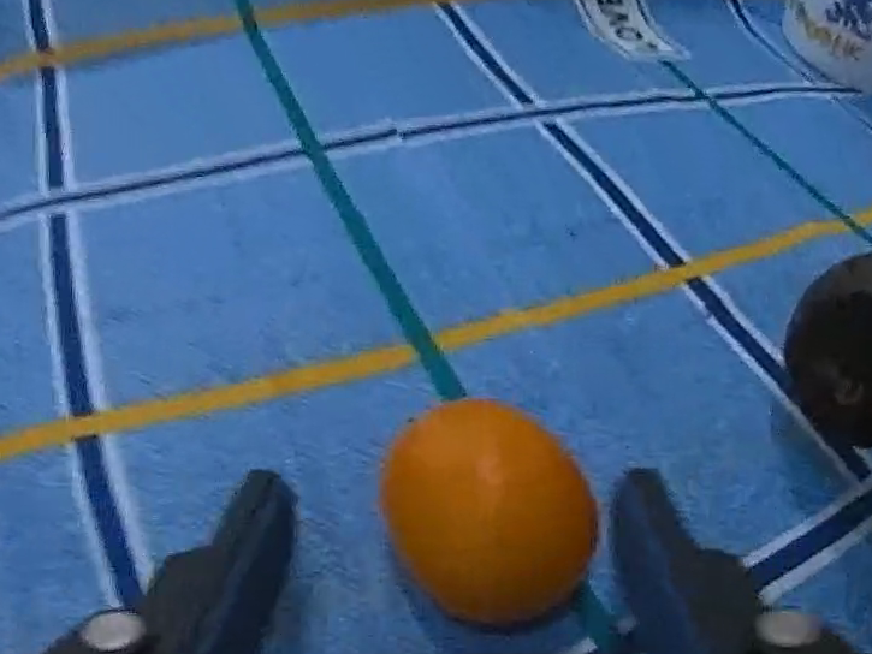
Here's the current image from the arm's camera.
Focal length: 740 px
To grasp the orange, what opening width is needed?
Around 4 cm

